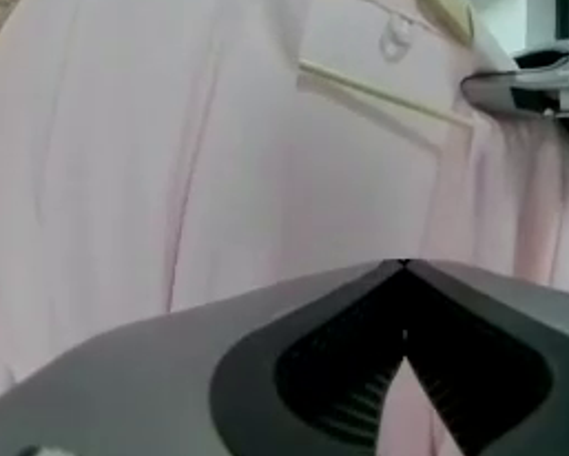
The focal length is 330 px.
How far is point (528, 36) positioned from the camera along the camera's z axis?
4.520 feet

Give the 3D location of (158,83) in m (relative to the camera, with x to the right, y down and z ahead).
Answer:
(-0.071, -0.071, 0.173)

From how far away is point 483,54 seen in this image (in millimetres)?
202

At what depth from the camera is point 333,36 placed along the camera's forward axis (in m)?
0.192

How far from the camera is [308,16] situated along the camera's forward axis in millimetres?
170

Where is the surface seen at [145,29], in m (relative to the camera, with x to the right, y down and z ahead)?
(-0.085, -0.101, 0.170)

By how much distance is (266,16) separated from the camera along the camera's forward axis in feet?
0.559

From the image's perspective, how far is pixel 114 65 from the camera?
0.564ft

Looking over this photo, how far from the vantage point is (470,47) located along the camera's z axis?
20.5 centimetres

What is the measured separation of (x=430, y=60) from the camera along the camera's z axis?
0.211 m

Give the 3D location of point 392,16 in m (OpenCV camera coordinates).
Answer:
(0.071, -0.151, 0.199)

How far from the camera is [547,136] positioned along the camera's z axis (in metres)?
0.199
